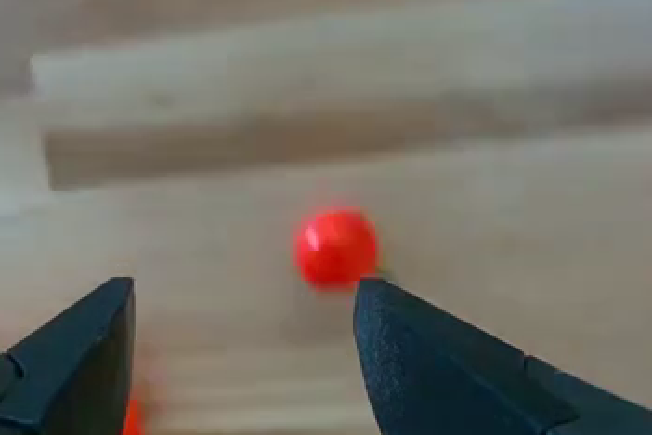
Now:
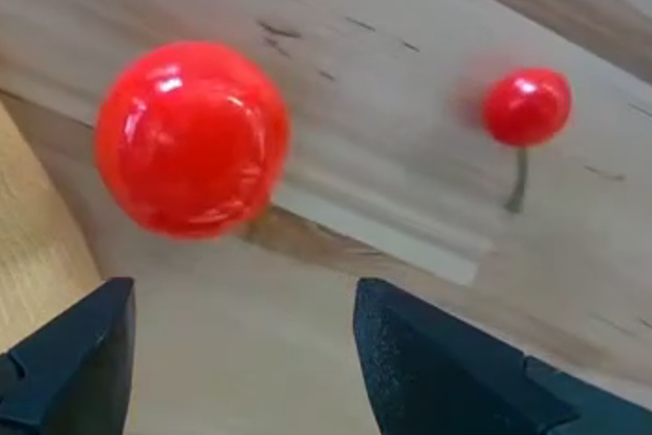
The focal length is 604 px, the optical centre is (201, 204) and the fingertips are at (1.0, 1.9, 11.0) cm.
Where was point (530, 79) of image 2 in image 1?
[315, 227]
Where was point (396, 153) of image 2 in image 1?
[261, 340]
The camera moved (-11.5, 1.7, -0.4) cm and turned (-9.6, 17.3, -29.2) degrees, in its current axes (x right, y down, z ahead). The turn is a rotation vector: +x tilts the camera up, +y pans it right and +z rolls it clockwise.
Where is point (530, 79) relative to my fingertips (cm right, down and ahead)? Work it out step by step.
In image 1: (315, 227)
Lens distortion: small
Corrected for the turn = (315, 227) rotated by (9.6, -17.3, 29.2) degrees = (138, 136)
Parallax in x = 138 - 530 = -392 px
Pixels from centre = 138 - 201 = -63 px
Depth = (focal length * move right - pixels from centre * move ahead) / parallax = (604 * (-11.5) - (-63) * (-0.4)) / (-392) = (-6946 - 25.2) / (-392) = -6971.2 / (-392) = 17.8 cm
Right of the camera = (x - centre x) * depth / focal length = (530 - 201) * 17.8 / 604 = 9.7 cm
Down from the camera = (y - centre y) * depth / focal length = (79 - 204) * 17.8 / 604 = -3.7 cm
From the fingertips = (right, down, depth) - fingertips = (9.7, -3.7, 17.8) - (1.0, 1.9, 11.0) = (8.7, -5.6, 6.8) cm
If I closed now, would that point be between the fingertips? no
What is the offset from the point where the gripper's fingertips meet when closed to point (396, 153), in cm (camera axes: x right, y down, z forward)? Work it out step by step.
In image 1: (261, 340)
Lens distortion: small
Corrected for the turn = (261, 340) rotated by (9.6, -17.3, 29.2) degrees = (35, 208)
Parallax in x = 35 - 396 = -361 px
Pixels from centre = 35 - 201 = -166 px
Depth = (focal length * move right - pixels from centre * move ahead) / parallax = (604 * (-11.5) - (-166) * (-0.4)) / (-361) = (-6946 - 66.4) / (-361) = -7012.4 / (-361) = 19.4 cm
Right of the camera = (x - centre x) * depth / focal length = (396 - 201) * 19.4 / 604 = 6.3 cm
Down from the camera = (y - centre y) * depth / focal length = (153 - 204) * 19.4 / 604 = -1.6 cm
From the fingertips = (right, down, depth) - fingertips = (6.3, -1.6, 19.4) - (1.0, 1.9, 11.0) = (5.3, -3.5, 8.4) cm
If I closed now, would that point be between the fingertips? no
